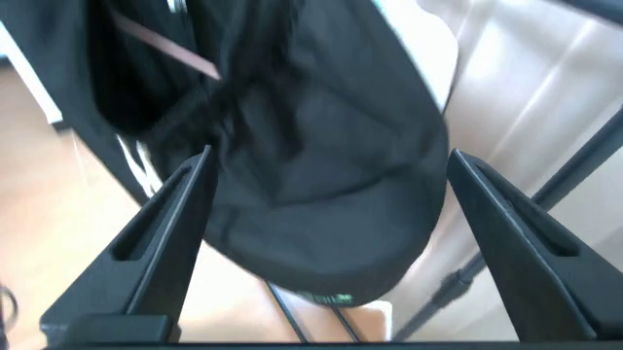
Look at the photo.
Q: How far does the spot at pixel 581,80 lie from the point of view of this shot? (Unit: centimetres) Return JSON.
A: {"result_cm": 39.5}
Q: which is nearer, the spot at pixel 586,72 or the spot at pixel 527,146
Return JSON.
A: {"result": "spot at pixel 586,72"}
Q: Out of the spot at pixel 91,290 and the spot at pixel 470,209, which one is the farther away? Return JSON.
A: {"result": "spot at pixel 470,209"}
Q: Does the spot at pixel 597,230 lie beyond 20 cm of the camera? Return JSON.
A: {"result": true}
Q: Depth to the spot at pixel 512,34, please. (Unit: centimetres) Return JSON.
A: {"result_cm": 43.2}
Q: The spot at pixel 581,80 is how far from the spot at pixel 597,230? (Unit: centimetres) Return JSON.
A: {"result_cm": 24.5}
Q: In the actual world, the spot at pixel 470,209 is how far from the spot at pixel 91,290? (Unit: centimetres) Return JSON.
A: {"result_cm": 13.2}
